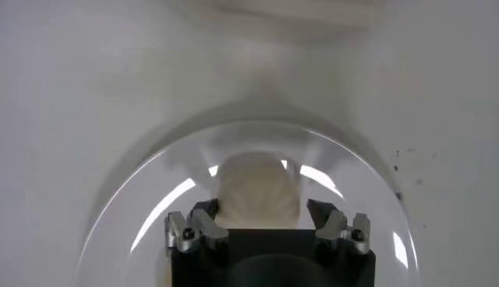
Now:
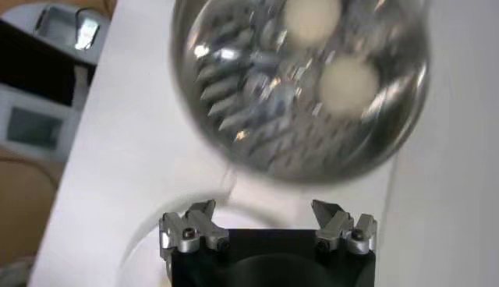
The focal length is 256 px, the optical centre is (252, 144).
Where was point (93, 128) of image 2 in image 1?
out of view
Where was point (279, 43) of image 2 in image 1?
out of view
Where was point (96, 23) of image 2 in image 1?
out of view
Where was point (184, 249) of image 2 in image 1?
on the gripper
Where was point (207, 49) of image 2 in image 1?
out of view
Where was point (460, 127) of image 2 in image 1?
out of view
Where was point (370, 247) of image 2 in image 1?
on the gripper
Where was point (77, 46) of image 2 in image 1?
out of view
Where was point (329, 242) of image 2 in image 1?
on the gripper
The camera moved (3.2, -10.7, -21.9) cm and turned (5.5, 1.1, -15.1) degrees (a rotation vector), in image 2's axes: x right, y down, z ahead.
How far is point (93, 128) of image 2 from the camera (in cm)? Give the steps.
In image 1: out of view, so can't triangulate
Estimated depth: about 44.4 cm
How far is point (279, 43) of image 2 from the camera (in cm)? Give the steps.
In image 1: out of view, so can't triangulate
Estimated depth: about 34.5 cm
